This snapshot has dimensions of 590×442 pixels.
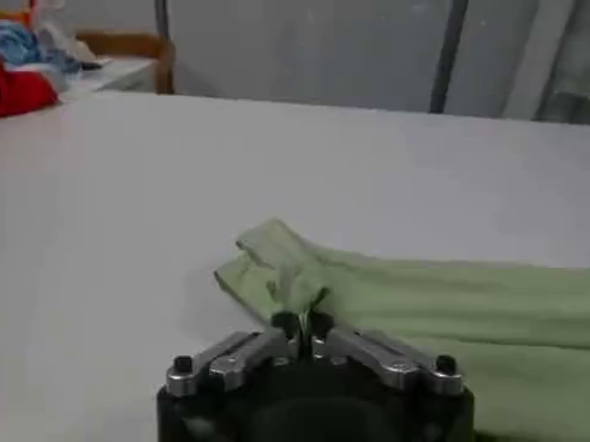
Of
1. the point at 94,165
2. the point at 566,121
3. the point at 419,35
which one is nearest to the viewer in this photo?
the point at 94,165

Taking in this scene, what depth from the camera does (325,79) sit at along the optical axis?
1820 mm

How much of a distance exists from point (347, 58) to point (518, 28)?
26.93 inches

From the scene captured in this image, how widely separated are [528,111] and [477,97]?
257mm

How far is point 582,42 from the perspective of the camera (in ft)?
4.203

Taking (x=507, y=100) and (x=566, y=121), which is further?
(x=507, y=100)

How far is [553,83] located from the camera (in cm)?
141.8

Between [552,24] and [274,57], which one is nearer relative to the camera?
[552,24]

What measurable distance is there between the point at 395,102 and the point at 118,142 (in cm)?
162.5

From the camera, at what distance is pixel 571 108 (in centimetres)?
130.3

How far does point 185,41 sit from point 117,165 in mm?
1611

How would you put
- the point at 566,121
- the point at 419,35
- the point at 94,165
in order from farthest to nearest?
the point at 419,35 → the point at 566,121 → the point at 94,165

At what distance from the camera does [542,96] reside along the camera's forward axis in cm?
147.7

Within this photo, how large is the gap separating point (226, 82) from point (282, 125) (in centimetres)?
150.6

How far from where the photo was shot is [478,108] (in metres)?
1.827

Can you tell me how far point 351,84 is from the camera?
182.0cm

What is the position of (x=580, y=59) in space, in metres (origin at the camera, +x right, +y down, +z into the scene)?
(0.892, -0.505, 1.279)

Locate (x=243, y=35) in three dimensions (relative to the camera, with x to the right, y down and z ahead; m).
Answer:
(-0.230, -0.818, 1.744)

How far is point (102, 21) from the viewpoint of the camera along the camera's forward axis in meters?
1.735

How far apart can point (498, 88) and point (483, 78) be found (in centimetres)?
8.0

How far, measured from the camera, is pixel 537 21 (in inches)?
62.01

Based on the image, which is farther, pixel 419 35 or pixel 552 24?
pixel 419 35

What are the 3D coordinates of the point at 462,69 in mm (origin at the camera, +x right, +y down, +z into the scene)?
(718, -655, 1745)
